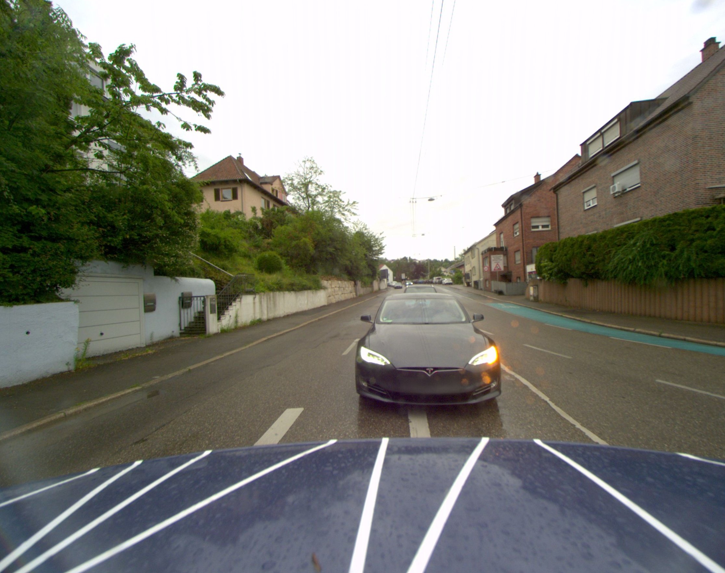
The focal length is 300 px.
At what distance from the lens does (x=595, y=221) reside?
670 inches

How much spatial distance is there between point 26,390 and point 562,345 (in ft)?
39.1

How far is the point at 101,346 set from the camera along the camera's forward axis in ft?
28.2

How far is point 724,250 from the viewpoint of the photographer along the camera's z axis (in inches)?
335

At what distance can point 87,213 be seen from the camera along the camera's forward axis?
7642 millimetres

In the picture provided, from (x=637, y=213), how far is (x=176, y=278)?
831 inches

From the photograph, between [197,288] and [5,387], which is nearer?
[5,387]

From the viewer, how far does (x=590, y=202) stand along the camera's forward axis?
18.7 m

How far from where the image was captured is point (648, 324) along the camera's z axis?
10239 millimetres

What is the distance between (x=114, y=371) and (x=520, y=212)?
31048 millimetres

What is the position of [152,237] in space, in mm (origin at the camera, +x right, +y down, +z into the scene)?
(-5874, -1373, 8935)

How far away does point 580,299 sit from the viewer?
14.8 meters

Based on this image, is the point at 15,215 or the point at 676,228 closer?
the point at 15,215

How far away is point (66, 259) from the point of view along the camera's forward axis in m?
6.56

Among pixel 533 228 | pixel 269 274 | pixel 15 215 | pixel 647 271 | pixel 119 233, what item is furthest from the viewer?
pixel 533 228

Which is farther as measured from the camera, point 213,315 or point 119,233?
point 213,315

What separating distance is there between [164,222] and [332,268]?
67.8ft

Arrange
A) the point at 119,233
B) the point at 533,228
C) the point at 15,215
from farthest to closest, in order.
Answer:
the point at 533,228 > the point at 119,233 > the point at 15,215

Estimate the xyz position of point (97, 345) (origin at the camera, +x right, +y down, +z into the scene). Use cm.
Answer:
(-695, 156, 845)

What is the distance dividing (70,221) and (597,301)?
19.0 m

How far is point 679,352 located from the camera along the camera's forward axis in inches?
264

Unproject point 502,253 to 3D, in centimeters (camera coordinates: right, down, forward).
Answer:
(1622, -376, 3256)

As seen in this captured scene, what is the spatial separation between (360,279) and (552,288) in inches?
1010
